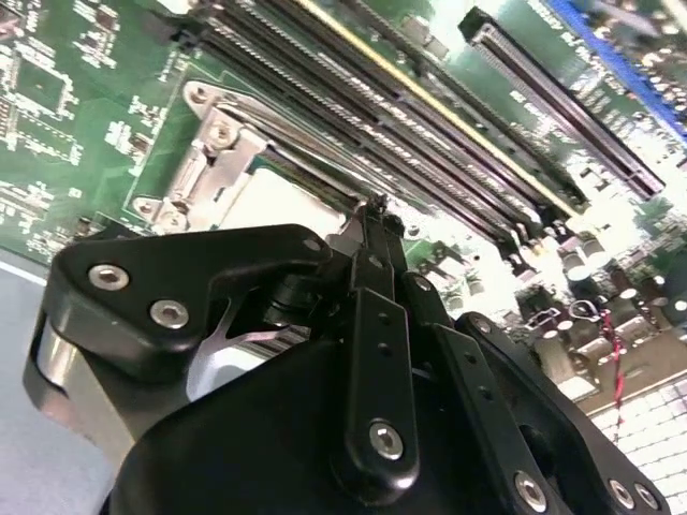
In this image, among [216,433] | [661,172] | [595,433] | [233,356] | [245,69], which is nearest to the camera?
[216,433]

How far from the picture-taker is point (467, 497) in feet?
0.22

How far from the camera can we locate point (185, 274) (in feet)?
0.26

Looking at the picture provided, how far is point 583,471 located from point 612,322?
132 mm

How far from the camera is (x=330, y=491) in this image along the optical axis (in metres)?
0.06

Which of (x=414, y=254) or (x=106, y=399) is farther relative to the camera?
(x=414, y=254)

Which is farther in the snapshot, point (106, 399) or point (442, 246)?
point (442, 246)

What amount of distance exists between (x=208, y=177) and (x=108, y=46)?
50 mm

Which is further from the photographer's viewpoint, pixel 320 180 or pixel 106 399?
pixel 320 180

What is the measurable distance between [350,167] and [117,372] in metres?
0.11

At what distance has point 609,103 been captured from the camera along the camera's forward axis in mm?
137

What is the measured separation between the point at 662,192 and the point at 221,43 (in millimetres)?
165

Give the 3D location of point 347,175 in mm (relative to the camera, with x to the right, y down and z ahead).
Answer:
(2, -29, 156)

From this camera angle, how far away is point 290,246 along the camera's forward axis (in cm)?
10.6

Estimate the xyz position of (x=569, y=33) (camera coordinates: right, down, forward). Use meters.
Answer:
(0.067, -0.066, 0.124)

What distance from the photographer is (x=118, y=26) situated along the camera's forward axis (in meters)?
0.13

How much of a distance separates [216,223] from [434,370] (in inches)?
4.28

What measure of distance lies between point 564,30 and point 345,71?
66 mm

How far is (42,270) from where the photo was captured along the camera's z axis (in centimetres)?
19.6

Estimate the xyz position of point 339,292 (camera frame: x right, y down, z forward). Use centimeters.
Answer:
(-0.1, 1.0, 11.1)

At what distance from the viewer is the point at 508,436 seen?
0.243 ft

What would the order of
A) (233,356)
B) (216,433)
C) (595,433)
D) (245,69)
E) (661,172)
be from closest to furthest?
(216,433)
(595,433)
(245,69)
(661,172)
(233,356)

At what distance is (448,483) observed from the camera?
6.9cm
